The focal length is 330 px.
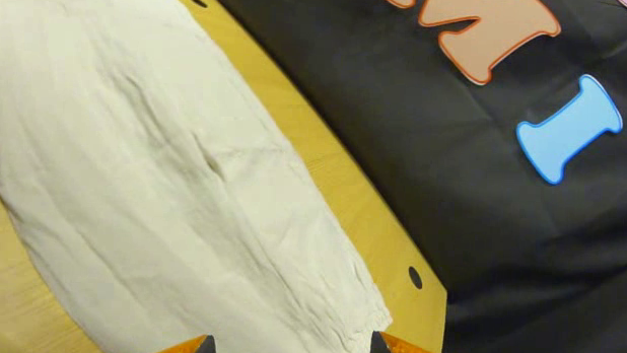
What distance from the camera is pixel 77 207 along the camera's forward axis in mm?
178

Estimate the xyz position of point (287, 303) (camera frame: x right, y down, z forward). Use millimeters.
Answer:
(-23, 133, 277)

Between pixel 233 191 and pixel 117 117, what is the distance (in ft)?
0.46

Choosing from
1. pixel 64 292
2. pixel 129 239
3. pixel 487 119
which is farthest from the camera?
pixel 487 119

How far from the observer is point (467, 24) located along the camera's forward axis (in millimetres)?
568

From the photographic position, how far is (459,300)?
29.74 inches

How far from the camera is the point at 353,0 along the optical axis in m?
0.68

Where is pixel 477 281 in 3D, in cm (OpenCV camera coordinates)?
(43.0, 29.7, 72.3)

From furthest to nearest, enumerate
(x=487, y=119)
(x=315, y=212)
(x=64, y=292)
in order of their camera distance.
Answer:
(x=487, y=119) → (x=315, y=212) → (x=64, y=292)

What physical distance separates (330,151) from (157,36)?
16.85 inches

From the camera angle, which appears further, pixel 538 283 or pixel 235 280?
pixel 538 283

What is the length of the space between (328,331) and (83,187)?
0.878 feet

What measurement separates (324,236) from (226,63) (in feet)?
1.30

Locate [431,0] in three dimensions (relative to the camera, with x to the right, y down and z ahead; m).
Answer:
(0.264, -0.444, 0.584)

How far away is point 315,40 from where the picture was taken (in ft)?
2.49

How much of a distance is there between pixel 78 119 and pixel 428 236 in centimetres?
74.9

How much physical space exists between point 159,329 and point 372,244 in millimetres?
435

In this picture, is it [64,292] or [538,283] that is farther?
[538,283]

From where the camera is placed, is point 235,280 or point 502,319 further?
point 502,319

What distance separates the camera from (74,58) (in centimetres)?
25.5

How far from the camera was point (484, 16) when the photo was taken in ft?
1.78

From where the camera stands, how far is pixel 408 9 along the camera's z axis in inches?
24.55

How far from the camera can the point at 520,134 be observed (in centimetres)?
58.4
